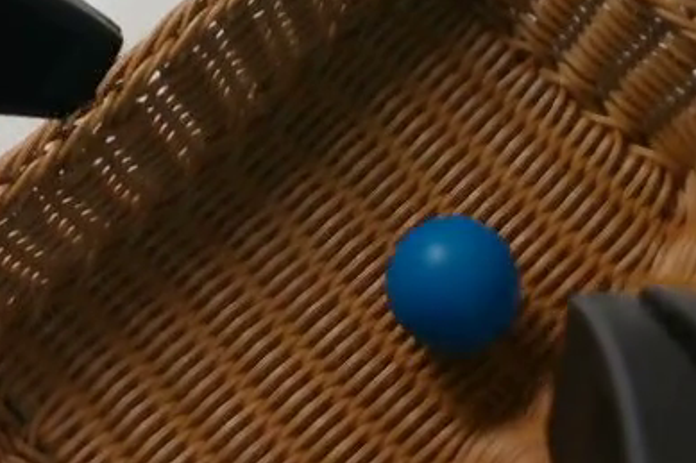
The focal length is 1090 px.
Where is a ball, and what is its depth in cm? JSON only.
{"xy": [455, 283], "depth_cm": 35.4}
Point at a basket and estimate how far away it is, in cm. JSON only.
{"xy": [242, 97], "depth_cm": 41.5}
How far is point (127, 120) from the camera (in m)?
0.381
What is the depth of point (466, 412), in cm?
37.3
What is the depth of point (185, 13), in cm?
38.0
